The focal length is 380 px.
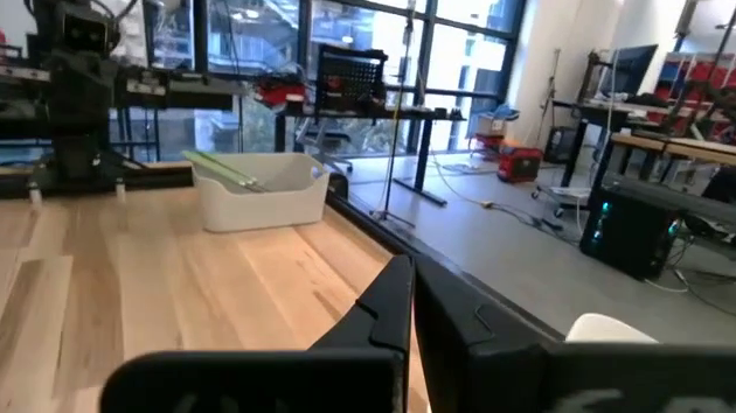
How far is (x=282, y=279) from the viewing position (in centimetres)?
44.5

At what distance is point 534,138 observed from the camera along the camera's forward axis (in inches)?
218.73

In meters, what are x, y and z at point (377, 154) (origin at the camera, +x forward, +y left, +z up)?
(4.344, -0.116, 0.595)

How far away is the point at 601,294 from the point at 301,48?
323.4 centimetres

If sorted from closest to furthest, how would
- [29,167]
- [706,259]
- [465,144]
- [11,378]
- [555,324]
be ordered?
[11,378]
[29,167]
[555,324]
[706,259]
[465,144]

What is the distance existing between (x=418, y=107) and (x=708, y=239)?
246.2 cm

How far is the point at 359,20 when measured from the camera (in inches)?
155.64

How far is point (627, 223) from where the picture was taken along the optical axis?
2448mm

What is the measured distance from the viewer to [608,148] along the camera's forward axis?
9.643 ft

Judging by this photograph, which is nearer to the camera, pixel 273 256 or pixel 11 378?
pixel 11 378

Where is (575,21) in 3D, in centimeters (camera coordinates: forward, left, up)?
(520.0, -291.1, 260.1)

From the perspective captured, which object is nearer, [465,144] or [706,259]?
[706,259]

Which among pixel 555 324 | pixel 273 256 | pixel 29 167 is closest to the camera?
pixel 273 256

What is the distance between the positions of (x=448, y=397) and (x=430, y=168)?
14.909 feet

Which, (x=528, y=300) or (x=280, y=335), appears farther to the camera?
(x=528, y=300)

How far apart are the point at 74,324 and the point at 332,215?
1.227 ft

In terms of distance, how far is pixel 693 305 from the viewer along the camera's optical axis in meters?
2.207

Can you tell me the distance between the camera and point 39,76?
0.428 meters

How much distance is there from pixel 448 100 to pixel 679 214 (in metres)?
3.299

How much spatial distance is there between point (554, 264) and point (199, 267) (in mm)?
2586

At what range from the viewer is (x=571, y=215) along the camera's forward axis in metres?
3.466

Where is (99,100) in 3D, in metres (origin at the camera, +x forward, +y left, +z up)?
(0.448, 0.316, 0.125)

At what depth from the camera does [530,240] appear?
287.9 centimetres
